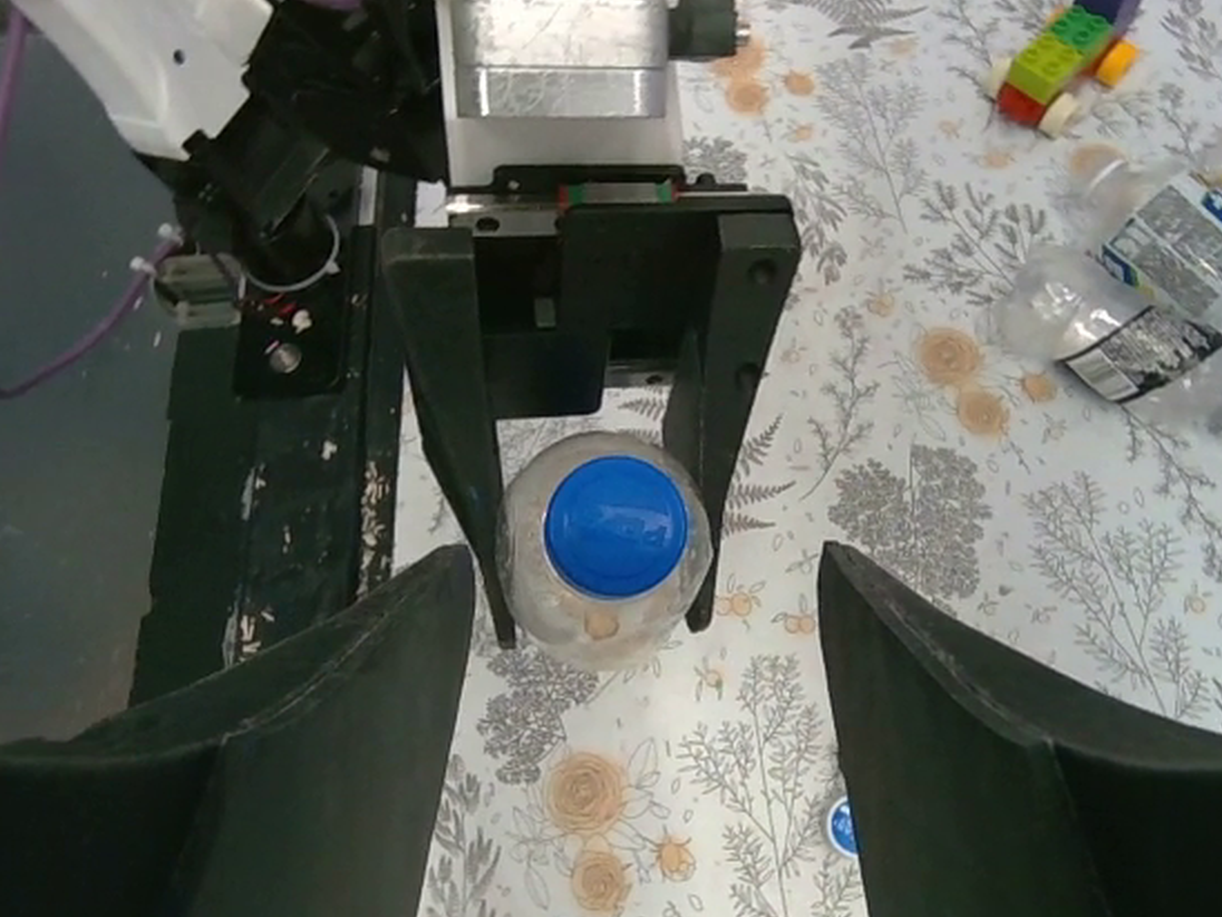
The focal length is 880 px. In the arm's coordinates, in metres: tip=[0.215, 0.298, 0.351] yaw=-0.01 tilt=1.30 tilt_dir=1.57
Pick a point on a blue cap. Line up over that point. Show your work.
Blue cap: pixel (616, 520)
Spot straight below the gripper: (653, 613)
Error right in the picture ≈ -0.007 m
Error up in the picture ≈ 0.017 m
Picture right, in the arm's axes = (cos(yaw), sin(yaw)) = (cos(-0.01), sin(-0.01)) = (1.000, -0.010)
Picture up, in the arm's axes = (-sin(yaw), cos(yaw)) = (0.010, 1.000)
Move = error right * picture right + error up * picture up = -0.007 * (1.000, -0.010) + 0.017 * (0.010, 1.000) = (-0.007, 0.017) m
Target = tip + move = (0.215, 0.298) + (-0.007, 0.017) = (0.208, 0.315) m
Length of the move = sqrt((-0.007)^2 + 0.017^2) = 0.018 m
Lined up before moving (within 0.02 m)? 0.018 < 0.02, so yes
